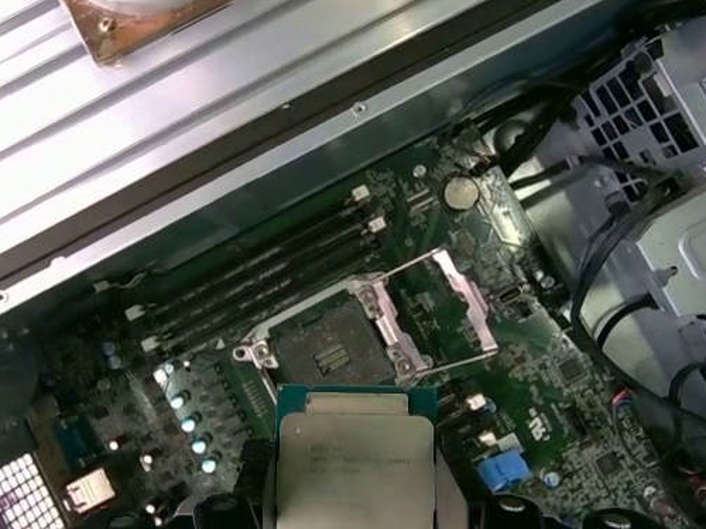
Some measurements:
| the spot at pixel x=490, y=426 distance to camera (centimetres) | 34 |
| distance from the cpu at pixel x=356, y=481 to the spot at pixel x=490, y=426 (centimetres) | 20 |
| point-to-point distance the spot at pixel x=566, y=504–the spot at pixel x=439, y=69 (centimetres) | 27 |
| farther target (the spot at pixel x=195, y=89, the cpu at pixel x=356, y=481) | spot at pixel x=195, y=89 |
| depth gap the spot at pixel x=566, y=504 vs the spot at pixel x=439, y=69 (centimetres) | 15 |
